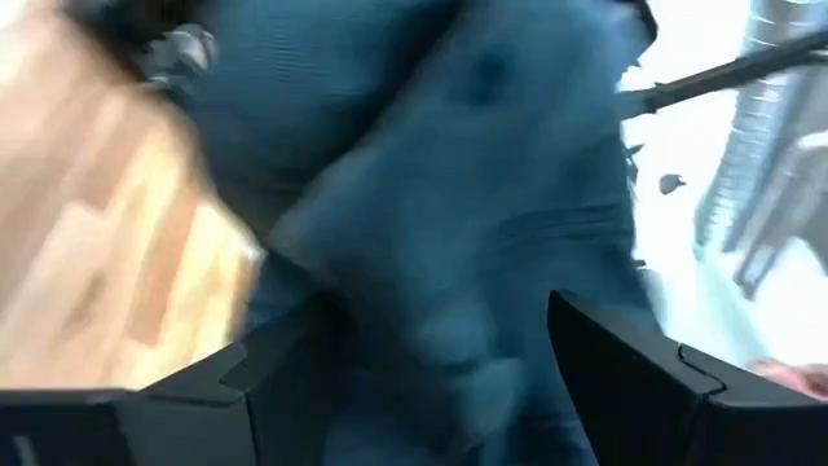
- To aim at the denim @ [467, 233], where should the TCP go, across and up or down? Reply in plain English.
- Shift it 0.002 meters to the right and 0.022 meters up.
